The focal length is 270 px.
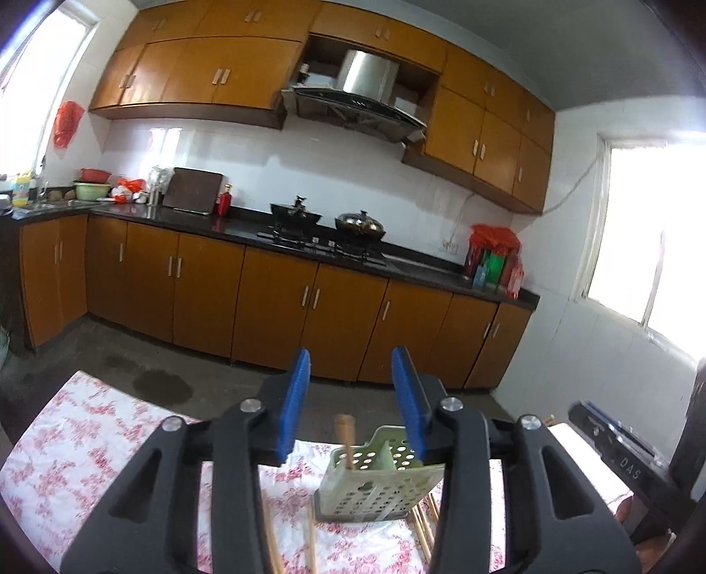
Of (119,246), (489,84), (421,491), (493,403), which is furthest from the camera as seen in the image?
(493,403)

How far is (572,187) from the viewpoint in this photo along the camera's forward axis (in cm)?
132.8

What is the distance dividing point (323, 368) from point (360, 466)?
3.992ft

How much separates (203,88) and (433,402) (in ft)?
5.82

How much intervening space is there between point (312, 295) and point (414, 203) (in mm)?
1026

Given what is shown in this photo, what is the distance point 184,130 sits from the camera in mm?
1410

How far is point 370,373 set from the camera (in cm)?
150.9

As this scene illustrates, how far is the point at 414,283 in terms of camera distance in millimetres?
1386

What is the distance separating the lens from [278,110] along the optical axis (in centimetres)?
126.5

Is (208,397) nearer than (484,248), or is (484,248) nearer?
(208,397)

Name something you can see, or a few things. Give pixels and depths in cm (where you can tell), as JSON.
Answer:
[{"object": "worktop", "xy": [66, 463]}, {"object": "chopstick", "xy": [345, 442]}, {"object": "green perforated holder", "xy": [379, 490], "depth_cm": 21.8}]

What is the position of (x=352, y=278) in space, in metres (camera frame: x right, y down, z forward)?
(0.004, -0.047, 1.324)

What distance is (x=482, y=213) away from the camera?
1912 mm

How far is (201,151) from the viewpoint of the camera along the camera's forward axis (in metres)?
1.48

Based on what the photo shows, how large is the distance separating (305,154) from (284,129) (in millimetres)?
235

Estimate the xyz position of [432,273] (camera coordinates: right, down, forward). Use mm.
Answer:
(517, -96, 1676)

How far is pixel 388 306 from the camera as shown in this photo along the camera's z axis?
4.588 feet
